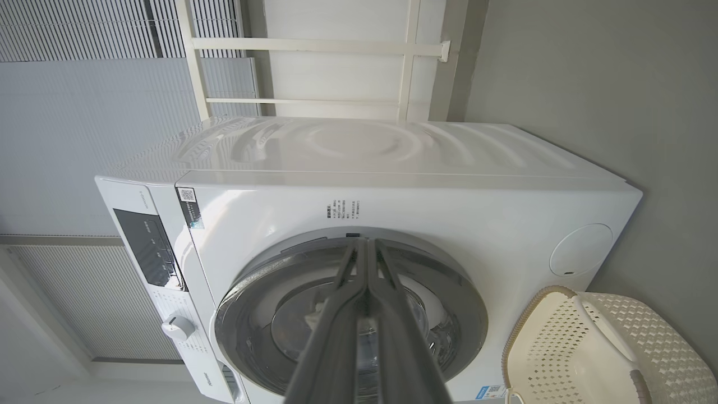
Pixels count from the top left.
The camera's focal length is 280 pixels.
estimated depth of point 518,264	421 mm.
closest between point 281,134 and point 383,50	Point 281,134.
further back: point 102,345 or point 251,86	Point 102,345.
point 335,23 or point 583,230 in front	Point 583,230.
